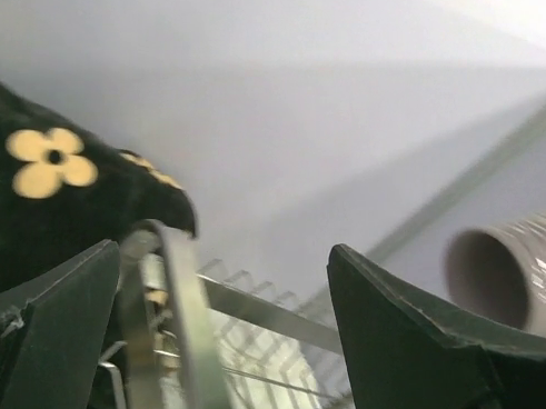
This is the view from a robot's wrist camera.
Question: whats the distance to the mauve mug from the gripper fingers
Answer: 25.0 centimeters

